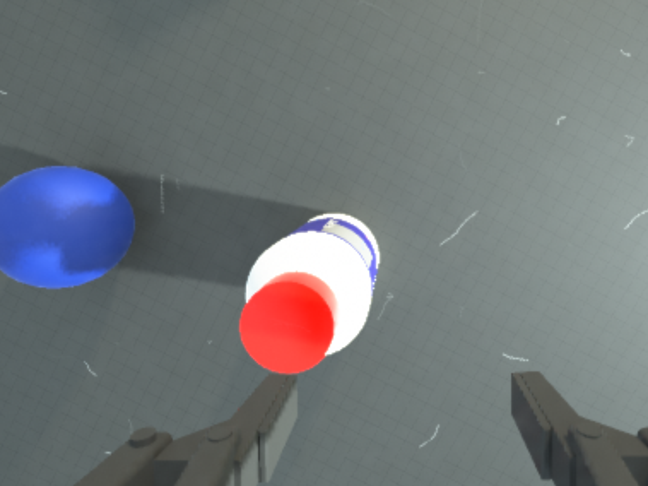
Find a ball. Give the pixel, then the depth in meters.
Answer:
[57,226], 0.205 meters

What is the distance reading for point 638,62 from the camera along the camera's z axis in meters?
0.19

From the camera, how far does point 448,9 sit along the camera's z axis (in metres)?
0.20

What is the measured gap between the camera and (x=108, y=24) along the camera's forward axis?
237 millimetres

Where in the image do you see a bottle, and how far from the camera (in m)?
(310, 293), 0.142 m

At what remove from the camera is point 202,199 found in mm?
246

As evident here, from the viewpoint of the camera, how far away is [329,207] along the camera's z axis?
0.23 m

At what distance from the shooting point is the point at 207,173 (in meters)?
0.24
